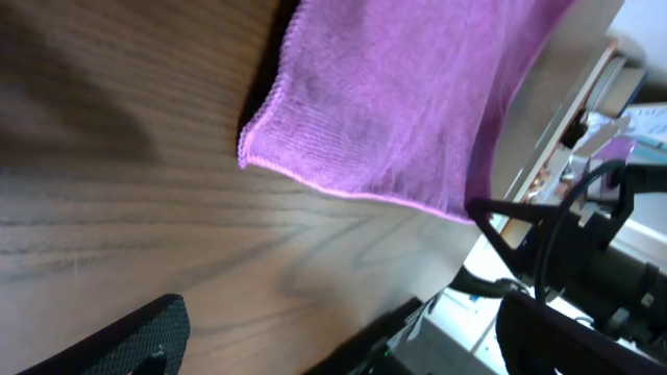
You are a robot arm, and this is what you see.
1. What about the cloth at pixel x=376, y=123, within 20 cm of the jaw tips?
Yes.
